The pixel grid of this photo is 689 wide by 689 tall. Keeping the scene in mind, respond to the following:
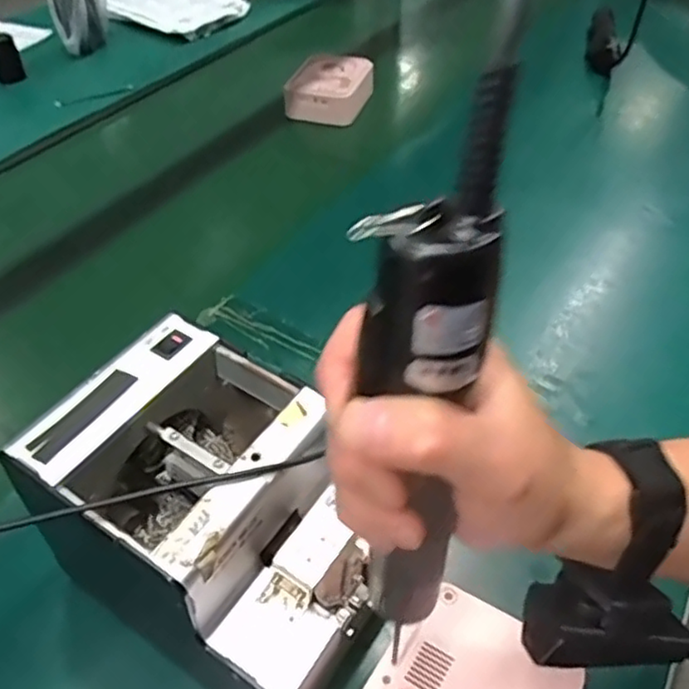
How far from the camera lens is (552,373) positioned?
57.2 centimetres

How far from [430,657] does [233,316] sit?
0.35m

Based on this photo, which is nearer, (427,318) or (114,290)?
(427,318)

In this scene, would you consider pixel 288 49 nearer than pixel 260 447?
No

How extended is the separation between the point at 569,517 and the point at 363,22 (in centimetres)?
138.6

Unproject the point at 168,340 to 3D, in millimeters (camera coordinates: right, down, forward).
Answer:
(-102, -2, 381)

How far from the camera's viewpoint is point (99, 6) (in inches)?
41.40

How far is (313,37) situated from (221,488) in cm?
123.8

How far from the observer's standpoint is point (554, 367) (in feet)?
1.89

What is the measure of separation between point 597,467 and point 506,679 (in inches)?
6.20

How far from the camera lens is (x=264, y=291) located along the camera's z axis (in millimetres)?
919

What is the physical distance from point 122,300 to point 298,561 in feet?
2.96

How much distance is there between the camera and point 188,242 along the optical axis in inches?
43.99

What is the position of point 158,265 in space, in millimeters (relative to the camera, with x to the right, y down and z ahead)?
(-320, -136, 1132)

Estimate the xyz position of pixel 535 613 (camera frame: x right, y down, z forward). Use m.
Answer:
(0.087, 0.123, 0.301)

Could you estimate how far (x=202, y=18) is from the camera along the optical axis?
43.14 inches

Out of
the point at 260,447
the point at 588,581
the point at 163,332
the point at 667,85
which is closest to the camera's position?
the point at 588,581

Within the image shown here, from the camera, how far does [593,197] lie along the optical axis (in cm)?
92.3

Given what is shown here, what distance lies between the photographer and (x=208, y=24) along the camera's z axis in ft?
3.62

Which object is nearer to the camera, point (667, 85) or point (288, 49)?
point (667, 85)

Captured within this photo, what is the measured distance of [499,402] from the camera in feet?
0.77

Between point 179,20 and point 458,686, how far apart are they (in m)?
1.06

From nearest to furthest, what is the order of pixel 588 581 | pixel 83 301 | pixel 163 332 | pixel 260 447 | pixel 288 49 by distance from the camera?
pixel 588 581, pixel 260 447, pixel 163 332, pixel 83 301, pixel 288 49
